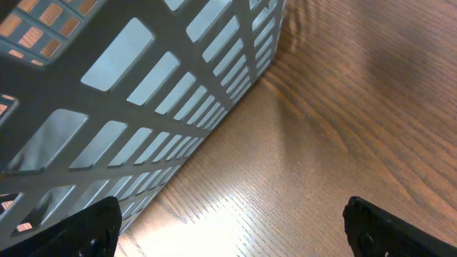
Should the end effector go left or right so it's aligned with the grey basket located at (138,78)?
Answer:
Left.
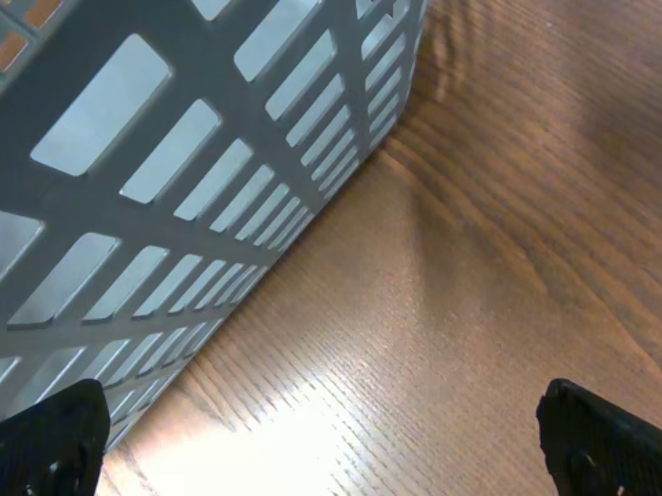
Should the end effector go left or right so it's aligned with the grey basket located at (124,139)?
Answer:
Left.
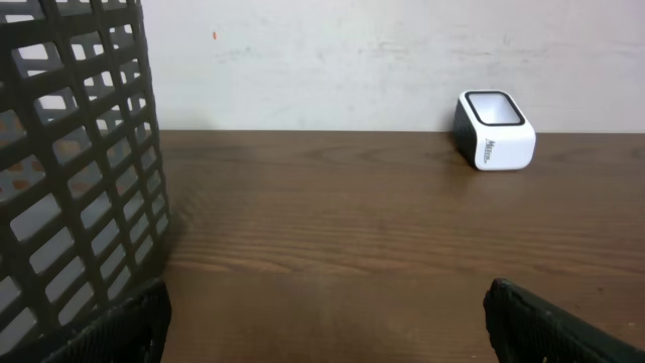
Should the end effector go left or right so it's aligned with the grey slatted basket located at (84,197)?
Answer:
Left.
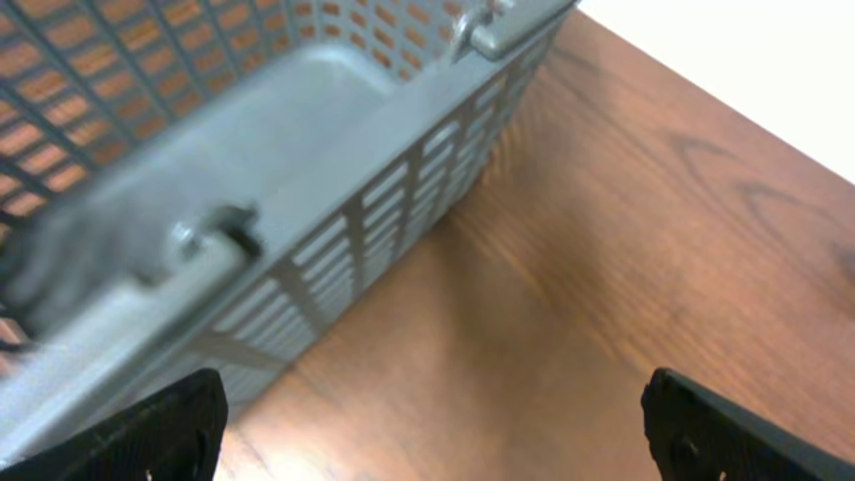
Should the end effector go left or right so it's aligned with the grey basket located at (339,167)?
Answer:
Left.
